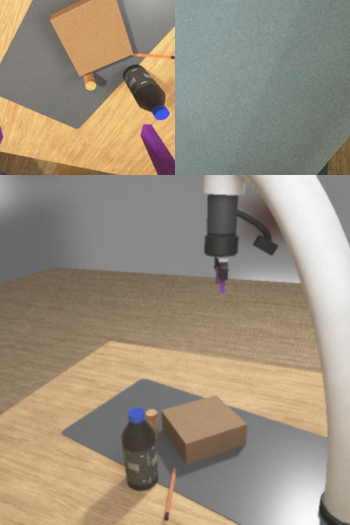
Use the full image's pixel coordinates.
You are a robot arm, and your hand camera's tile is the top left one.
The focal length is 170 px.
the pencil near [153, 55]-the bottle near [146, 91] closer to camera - The bottle
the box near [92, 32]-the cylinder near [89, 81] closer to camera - The box
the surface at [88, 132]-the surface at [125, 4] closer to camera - The surface at [125, 4]
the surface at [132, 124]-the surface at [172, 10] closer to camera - The surface at [172, 10]
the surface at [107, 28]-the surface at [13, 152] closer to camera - The surface at [107, 28]
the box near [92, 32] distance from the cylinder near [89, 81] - 0.117 metres
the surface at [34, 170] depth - 2.015 metres
